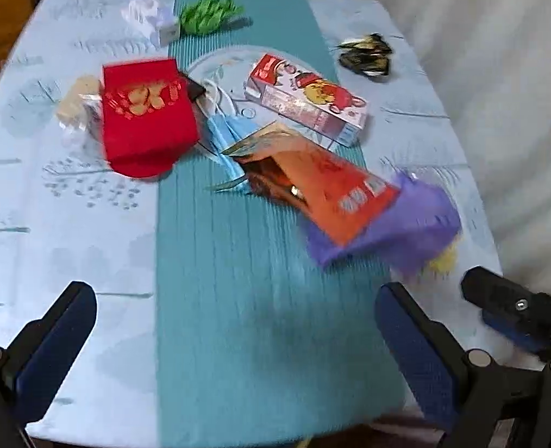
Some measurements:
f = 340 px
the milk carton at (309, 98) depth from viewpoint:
0.337 meters
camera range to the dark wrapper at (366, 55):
0.389 meters
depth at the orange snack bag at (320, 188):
0.254 meters
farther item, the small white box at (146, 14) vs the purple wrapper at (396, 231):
the small white box
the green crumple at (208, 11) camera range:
0.370 meters
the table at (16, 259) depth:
0.243 meters
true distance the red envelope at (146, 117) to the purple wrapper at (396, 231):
0.240 meters
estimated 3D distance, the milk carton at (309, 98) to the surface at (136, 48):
0.238 meters
